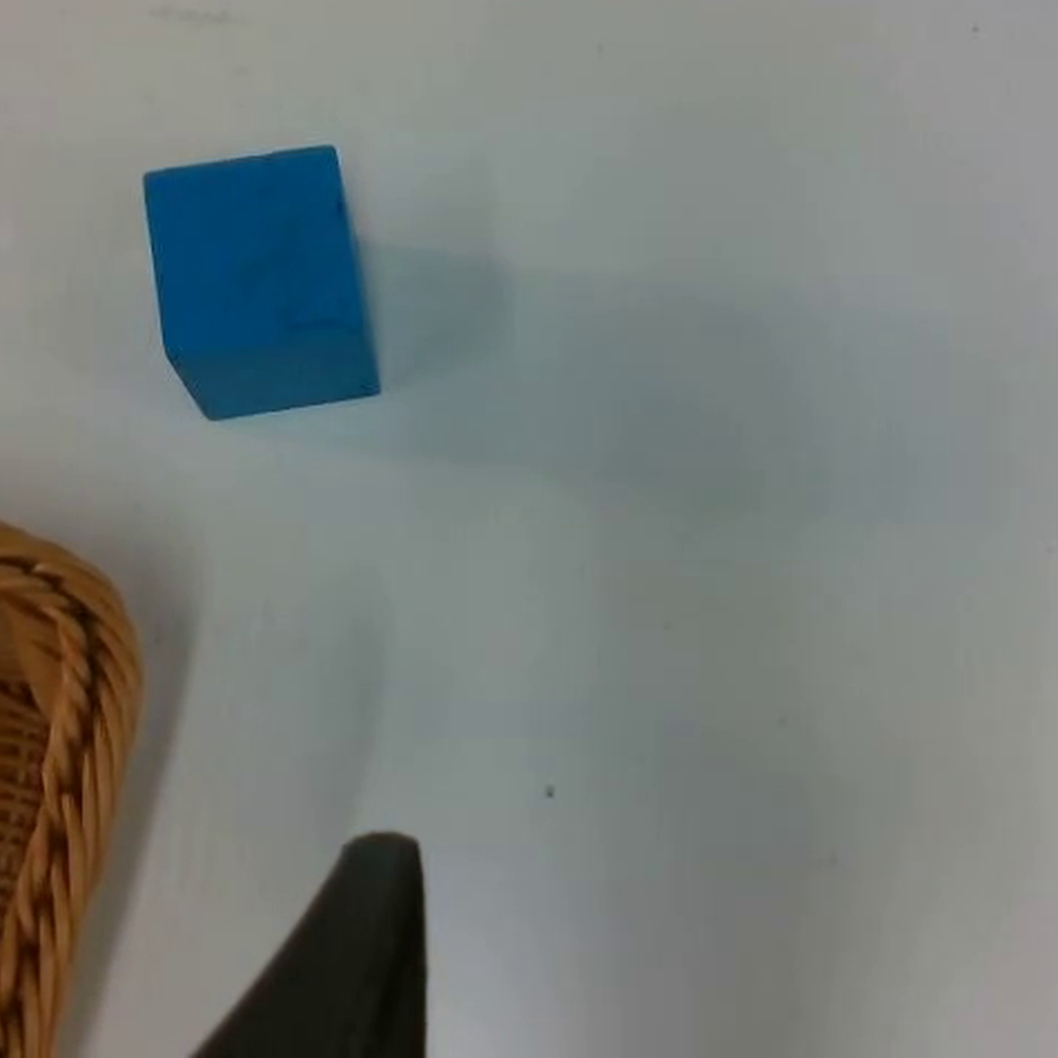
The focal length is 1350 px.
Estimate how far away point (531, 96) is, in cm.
40.4
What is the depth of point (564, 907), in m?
0.34
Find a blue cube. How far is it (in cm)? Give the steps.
Location: (259, 277)
Endpoints: (239, 159), (279, 412)
Span in pixels = sqrt((279 - 239)**2 + (412 - 159)**2) = 256 px
Actual span ~ 6.7 cm
Depth = focal length * actual span / span in pixels = 1350 * 6.7 / 256 = 35.3 cm
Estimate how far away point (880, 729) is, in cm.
35.5
